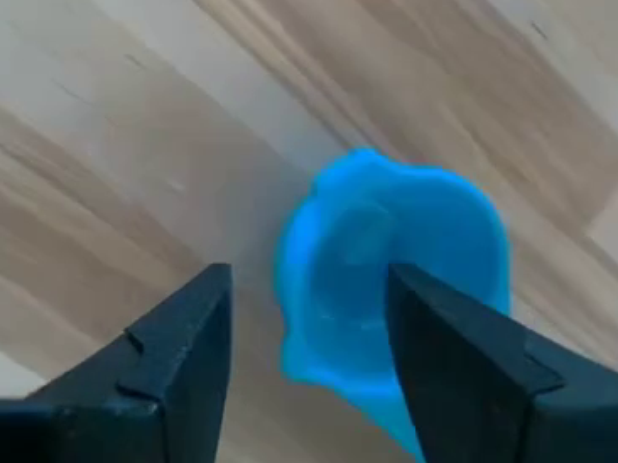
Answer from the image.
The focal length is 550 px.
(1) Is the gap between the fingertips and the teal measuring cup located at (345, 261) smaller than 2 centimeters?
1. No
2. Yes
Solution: 1. No
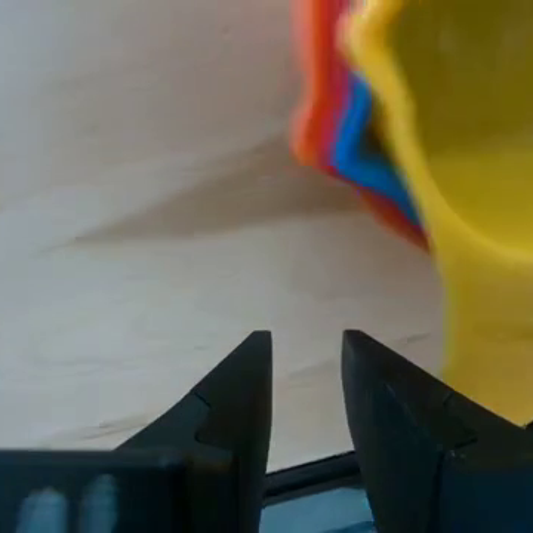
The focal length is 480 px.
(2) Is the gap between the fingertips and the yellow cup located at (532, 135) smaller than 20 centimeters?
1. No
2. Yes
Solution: 2. Yes
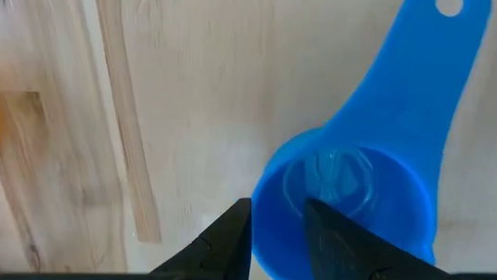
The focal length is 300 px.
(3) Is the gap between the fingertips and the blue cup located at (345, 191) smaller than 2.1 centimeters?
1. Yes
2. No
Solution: 2. No
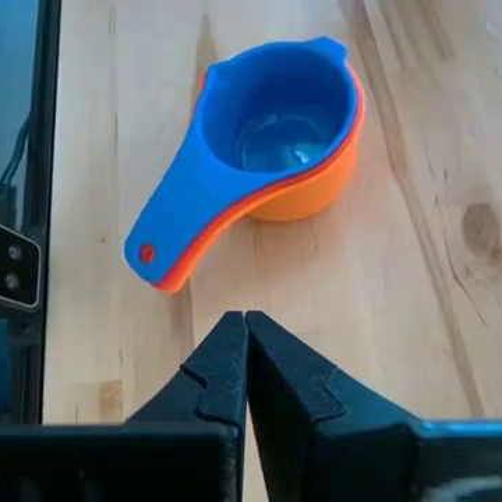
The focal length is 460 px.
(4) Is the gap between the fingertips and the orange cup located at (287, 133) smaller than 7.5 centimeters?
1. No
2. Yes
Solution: 1. No
